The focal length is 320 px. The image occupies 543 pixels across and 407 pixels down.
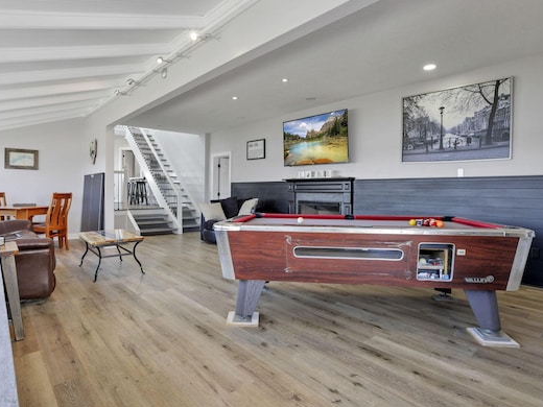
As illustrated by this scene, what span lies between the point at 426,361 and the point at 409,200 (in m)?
3.07

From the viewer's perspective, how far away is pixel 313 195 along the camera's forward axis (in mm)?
5879

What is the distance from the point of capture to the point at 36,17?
105 inches

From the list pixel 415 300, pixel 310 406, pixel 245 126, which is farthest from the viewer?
pixel 245 126

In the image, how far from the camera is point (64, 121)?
290 inches

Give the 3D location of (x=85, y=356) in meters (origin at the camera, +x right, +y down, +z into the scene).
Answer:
(-1.22, 1.00, 2.12)

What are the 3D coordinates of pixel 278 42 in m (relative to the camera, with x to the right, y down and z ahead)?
(0.06, -1.39, 2.75)

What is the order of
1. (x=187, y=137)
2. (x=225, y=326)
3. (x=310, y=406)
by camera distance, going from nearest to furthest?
1. (x=310, y=406)
2. (x=225, y=326)
3. (x=187, y=137)

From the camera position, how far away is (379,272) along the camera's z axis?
2.40 m

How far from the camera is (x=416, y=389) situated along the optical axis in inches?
70.9

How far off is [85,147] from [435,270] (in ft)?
25.6

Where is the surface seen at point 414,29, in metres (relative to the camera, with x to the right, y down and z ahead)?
(1.34, -1.63, 2.99)

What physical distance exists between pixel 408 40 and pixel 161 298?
3.59 metres

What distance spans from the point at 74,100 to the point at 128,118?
935mm

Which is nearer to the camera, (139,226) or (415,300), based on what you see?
(415,300)

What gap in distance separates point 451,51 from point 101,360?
4305 mm

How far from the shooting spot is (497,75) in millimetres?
3871

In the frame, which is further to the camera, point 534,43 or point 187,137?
point 187,137

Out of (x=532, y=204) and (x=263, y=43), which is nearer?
(x=263, y=43)

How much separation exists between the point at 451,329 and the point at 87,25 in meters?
3.97

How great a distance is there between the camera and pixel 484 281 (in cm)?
231

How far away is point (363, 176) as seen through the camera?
530 centimetres

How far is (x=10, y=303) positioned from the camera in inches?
90.7
